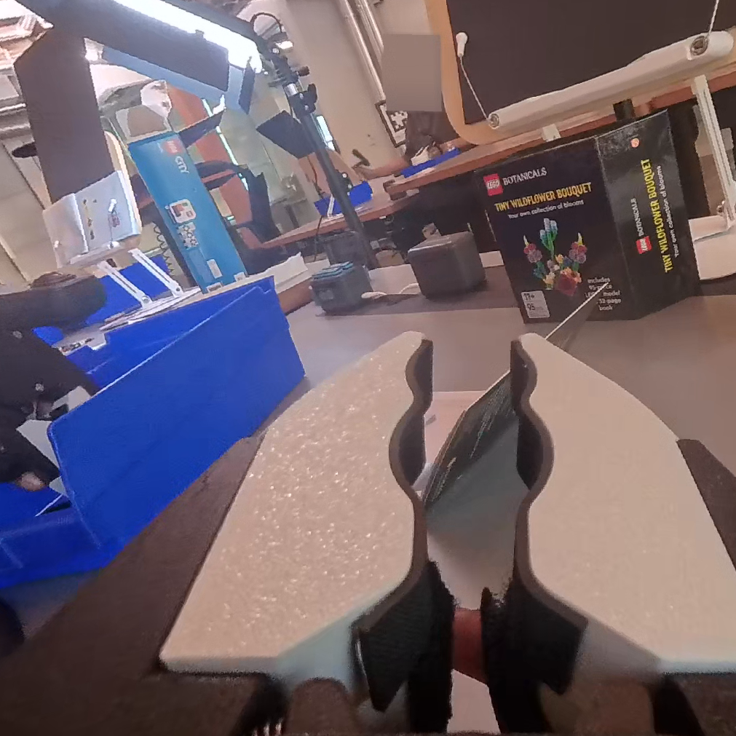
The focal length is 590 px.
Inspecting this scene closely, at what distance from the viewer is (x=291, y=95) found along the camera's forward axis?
1082 mm

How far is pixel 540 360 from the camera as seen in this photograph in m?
0.111

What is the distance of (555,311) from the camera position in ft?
1.513

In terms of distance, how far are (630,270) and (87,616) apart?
39.9cm

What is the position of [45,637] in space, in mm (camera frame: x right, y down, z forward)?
(-34, 30, 73)

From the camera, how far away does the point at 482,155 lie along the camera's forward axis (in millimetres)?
2119

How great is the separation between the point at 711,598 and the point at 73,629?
0.242 feet

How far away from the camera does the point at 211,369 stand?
1.602 ft

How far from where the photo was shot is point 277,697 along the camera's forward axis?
65mm

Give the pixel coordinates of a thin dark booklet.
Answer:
(481, 416)

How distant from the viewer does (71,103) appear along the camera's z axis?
1.362 m

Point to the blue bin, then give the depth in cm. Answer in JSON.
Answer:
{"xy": [175, 405], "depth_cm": 44.5}

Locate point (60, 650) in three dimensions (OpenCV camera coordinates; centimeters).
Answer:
(-3.2, 3.1, 7.1)

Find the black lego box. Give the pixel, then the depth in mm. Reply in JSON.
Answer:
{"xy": [583, 223], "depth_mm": 402}

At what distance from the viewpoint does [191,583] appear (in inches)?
3.00
